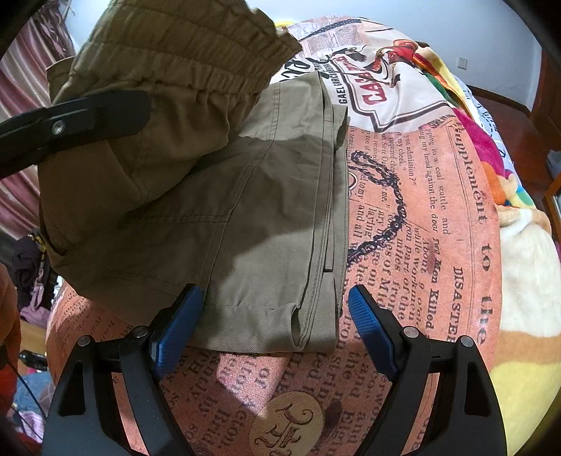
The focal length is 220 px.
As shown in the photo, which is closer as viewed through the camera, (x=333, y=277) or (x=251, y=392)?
(x=251, y=392)

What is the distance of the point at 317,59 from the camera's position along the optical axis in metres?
0.323

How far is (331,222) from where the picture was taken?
14.4 cm

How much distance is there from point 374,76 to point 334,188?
283mm

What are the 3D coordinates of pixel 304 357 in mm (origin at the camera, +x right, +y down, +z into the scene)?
(15, 61, 93)

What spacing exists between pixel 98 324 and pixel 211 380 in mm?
100

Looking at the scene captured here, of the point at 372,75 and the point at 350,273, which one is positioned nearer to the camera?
the point at 350,273

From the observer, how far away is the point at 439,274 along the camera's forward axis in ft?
0.418

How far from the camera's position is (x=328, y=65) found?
1.001 feet

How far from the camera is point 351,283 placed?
0.121 metres

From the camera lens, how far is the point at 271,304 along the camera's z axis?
10.9cm

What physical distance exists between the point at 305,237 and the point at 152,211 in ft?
0.371

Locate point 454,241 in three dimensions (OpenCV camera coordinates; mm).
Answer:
(155, 7, 139)

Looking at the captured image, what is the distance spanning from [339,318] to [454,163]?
8.46 inches

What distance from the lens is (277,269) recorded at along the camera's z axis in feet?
0.394

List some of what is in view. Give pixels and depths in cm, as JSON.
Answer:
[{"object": "leg hems", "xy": [302, 333], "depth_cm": 9.9}, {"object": "printed bedspread", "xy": [438, 217], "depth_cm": 15.9}]

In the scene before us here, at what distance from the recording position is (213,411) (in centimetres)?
7.4

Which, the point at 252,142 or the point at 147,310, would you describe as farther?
the point at 252,142
